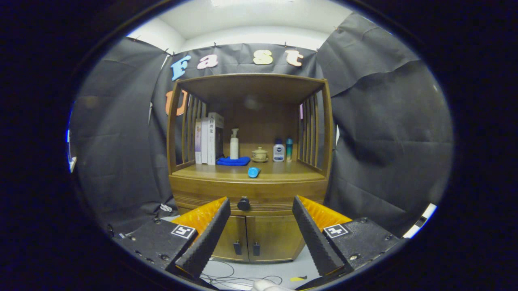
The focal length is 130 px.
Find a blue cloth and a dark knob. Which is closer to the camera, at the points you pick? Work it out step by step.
Blue cloth: pixel (225, 162), depth: about 58.8 cm
Dark knob: pixel (243, 204), depth: about 35.4 cm
Compare the depths: 35.4 < 58.8
Closer: dark knob
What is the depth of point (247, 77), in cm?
39.3
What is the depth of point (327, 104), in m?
0.378
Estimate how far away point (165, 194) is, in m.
0.971
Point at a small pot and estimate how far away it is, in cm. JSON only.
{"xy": [260, 157], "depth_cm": 66.8}
